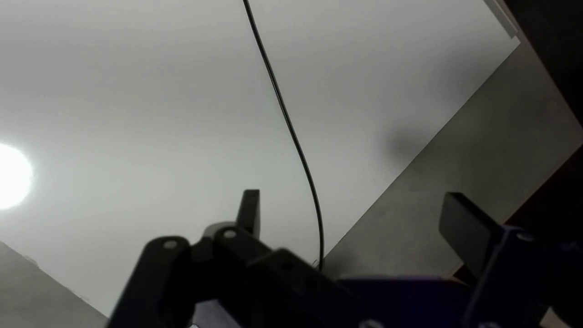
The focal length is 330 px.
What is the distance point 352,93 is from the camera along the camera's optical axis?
41.1 cm

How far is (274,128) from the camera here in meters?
0.396

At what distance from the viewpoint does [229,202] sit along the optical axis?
0.394 metres

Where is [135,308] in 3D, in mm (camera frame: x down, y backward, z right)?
(34, -80, -38)

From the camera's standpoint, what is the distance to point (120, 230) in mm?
372

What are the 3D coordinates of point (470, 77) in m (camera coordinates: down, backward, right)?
(-0.116, -0.441, 0.235)

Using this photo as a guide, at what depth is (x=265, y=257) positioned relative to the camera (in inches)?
3.73

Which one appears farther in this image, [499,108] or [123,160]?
[499,108]

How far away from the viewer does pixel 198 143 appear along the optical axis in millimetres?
380

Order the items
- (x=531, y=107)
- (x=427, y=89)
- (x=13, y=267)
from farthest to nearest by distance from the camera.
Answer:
1. (x=531, y=107)
2. (x=427, y=89)
3. (x=13, y=267)

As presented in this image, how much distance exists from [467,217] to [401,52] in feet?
1.083

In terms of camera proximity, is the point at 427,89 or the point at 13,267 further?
the point at 427,89

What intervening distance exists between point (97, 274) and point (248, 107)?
0.826 feet

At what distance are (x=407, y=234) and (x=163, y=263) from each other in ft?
1.323

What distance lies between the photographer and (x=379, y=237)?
438 mm

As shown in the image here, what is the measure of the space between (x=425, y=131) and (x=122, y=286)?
1.355 ft

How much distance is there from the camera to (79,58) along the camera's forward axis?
34.7 cm
